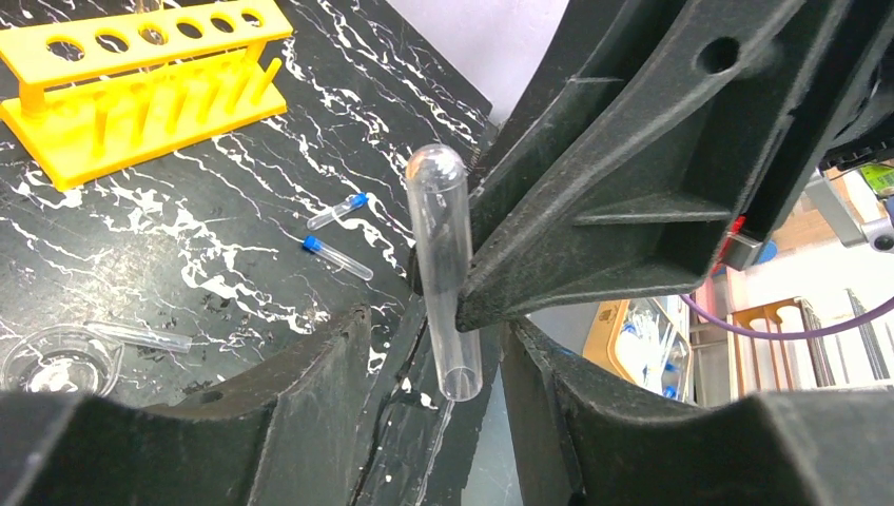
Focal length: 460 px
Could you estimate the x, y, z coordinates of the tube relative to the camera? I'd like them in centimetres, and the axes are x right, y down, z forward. [0.1, 0.4, 10.2]
